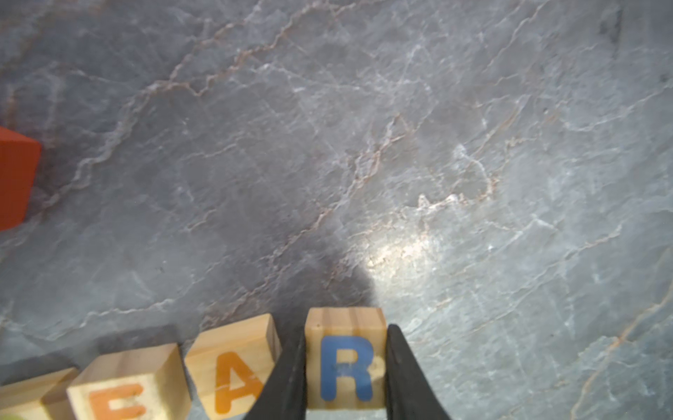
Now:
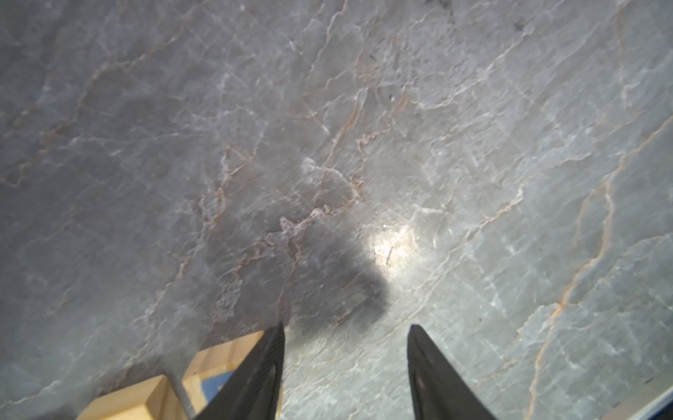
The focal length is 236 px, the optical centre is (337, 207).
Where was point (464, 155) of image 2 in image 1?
[586, 181]
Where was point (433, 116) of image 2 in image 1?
[573, 137]
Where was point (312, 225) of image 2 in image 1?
[445, 209]
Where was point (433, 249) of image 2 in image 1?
[535, 259]
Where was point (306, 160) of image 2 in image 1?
[459, 146]
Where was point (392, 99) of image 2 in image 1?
[546, 112]
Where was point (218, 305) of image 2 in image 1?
[340, 263]
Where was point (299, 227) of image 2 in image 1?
[433, 208]
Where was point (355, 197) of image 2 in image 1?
[488, 194]
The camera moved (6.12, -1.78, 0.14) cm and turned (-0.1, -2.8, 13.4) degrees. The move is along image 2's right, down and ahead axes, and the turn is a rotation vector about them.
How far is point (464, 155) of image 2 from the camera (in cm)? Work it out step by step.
In image 1: (586, 181)
Lens distortion: small
Corrected for the turn = (586, 181) rotated by (0.1, 2.8, -13.4) degrees = (598, 118)
Disparity in x = 598 - 464 = 134 px
Pixels from centre = 598 - 337 = 261 px
Depth = (focal length * move right - pixels from centre * move ahead) / disparity = (236 * 6.12 - 261 * 0.14) / 134 = (1444.32 - 36.54) / 134 = 1407.78 / 134 = 10.5 cm
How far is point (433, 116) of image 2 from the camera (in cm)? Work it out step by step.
In image 1: (573, 137)
Lens distortion: small
Corrected for the turn = (573, 137) rotated by (0.1, 2.8, -13.4) degrees = (573, 76)
Disparity in x = 573 - 433 = 140 px
Pixels from centre = 573 - 337 = 236 px
Depth = (focal length * move right - pixels from centre * move ahead) / disparity = (236 * 6.12 - 236 * 0.14) / 140 = (1444.32 - 33.04) / 140 = 1411.28 / 140 = 10.1 cm
